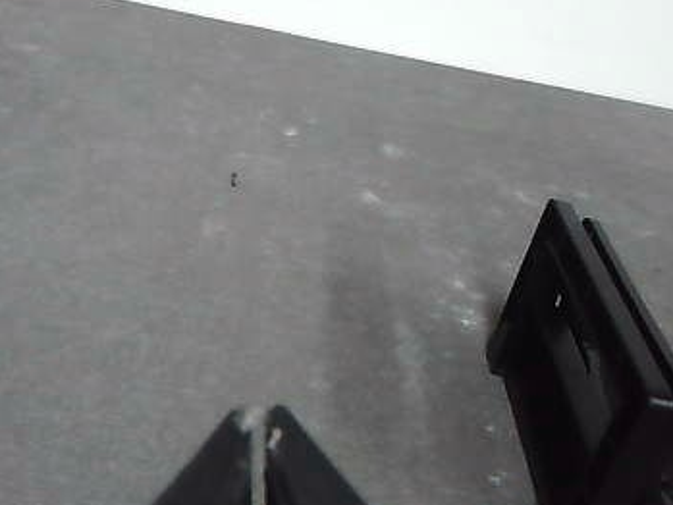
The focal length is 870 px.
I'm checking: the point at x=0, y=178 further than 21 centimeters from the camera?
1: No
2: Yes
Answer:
2: Yes
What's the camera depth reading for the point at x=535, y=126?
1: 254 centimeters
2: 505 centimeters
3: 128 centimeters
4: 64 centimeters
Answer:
4: 64 centimeters
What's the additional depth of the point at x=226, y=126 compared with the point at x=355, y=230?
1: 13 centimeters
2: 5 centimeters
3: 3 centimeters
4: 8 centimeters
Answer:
4: 8 centimeters
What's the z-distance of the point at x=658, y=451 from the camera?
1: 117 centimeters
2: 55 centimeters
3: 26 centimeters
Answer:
3: 26 centimeters
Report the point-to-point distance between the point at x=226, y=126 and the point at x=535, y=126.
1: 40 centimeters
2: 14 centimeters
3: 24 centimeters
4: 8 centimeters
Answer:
3: 24 centimeters
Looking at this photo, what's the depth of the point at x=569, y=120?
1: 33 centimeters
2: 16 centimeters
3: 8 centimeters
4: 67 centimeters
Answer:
4: 67 centimeters
